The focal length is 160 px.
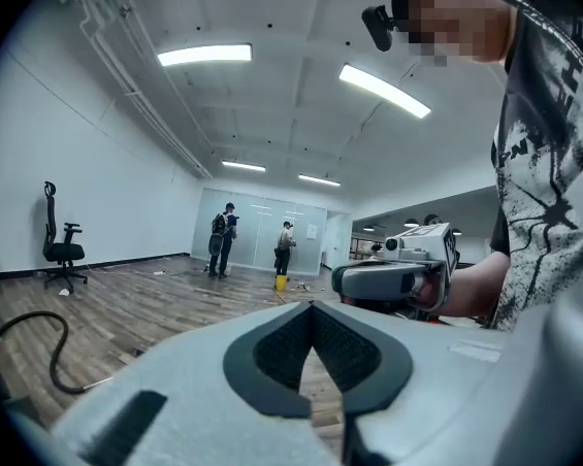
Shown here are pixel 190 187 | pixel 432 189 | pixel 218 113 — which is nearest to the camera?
pixel 432 189

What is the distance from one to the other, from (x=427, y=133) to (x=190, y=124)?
5.188 m

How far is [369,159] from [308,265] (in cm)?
367.9

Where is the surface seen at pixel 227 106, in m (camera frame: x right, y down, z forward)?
(-1.387, -2.590, 2.595)

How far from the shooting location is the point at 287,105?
258.8 cm

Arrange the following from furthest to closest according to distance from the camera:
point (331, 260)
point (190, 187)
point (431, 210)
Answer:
point (331, 260), point (190, 187), point (431, 210)

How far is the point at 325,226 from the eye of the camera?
17.520 ft

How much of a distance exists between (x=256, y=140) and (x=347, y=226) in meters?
3.927

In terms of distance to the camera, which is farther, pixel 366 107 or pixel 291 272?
pixel 291 272

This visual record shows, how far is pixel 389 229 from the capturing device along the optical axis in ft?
16.738

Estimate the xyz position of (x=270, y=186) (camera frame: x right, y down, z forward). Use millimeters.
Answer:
(-685, -1527, 4966)

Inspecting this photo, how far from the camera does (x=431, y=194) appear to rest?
212.0 cm

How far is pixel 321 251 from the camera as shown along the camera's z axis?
4973mm

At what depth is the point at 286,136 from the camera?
356.6 centimetres

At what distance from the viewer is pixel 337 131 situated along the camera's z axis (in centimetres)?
304.8

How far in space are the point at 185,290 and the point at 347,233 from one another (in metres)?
4.697

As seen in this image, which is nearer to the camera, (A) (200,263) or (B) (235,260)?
(A) (200,263)

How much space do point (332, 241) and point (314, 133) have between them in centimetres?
348.8

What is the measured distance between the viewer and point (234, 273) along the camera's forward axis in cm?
373.0

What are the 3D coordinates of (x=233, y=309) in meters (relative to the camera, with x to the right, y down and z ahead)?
(-0.781, 1.028, 1.952)

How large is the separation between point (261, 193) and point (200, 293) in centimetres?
353.5

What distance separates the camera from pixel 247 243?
4794mm
